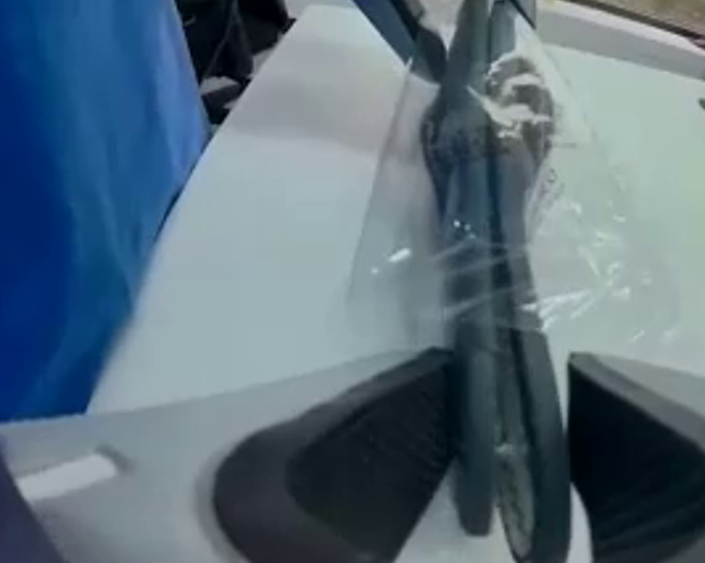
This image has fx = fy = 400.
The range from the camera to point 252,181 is 9.4 in.
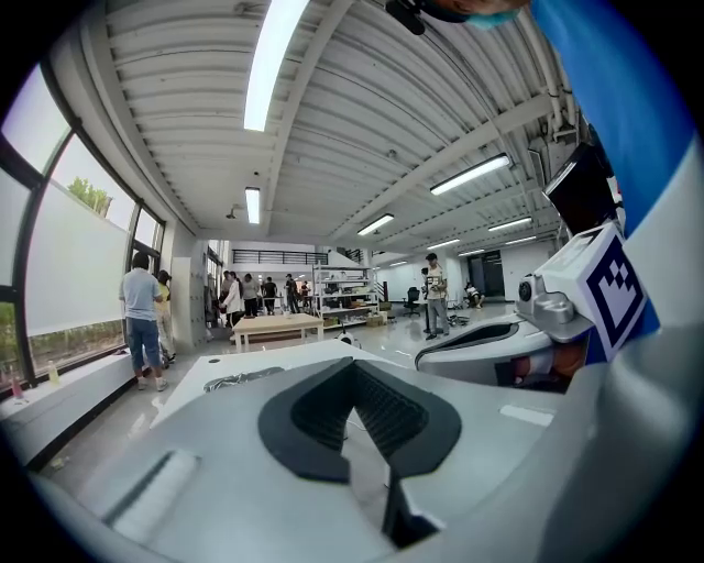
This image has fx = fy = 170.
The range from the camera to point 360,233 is 157.2 in.
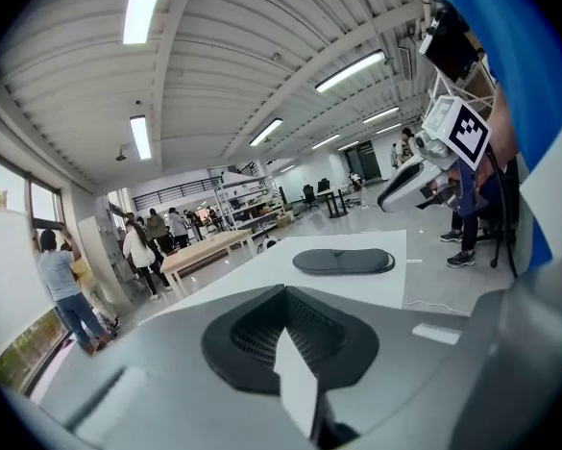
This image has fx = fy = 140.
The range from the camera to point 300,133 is 163.7 in.
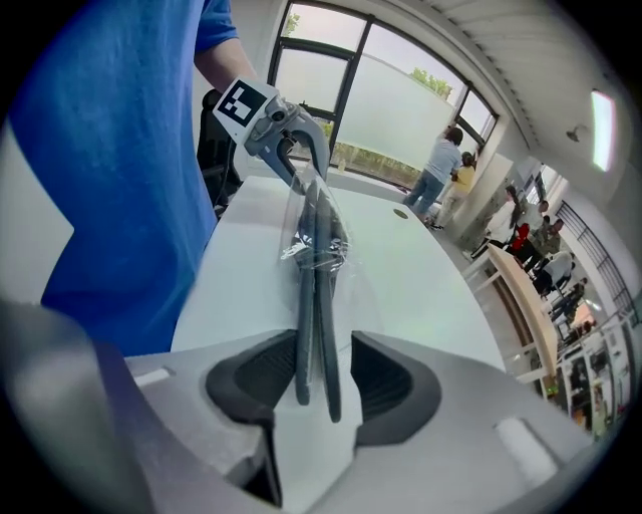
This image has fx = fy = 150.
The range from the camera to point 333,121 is 61.4 in.
